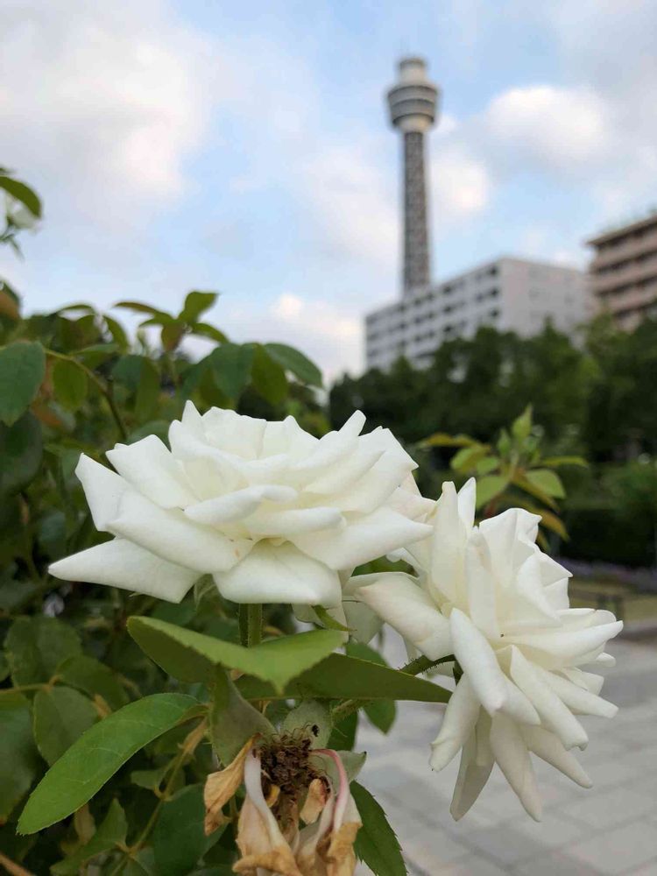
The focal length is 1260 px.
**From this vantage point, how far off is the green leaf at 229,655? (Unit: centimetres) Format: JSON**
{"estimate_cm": 32.1}

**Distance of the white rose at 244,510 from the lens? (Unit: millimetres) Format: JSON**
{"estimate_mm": 335}

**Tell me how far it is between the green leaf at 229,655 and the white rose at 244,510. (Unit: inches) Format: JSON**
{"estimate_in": 1.5}

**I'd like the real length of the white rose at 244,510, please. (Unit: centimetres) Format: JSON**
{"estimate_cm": 10.3}

